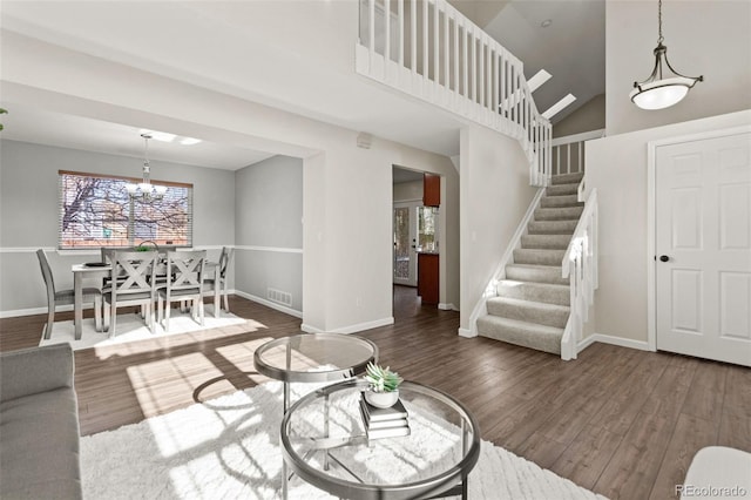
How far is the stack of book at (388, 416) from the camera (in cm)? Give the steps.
Edge pixels: (361, 416), (408, 416)
Actual span: about 18.1 cm
Span in pixels = 408 - 361 = 47 px
Focal length: about 350 px
Depth = focal length * actual span / span in pixels = 350 * 18.1 / 47 = 134.8 cm
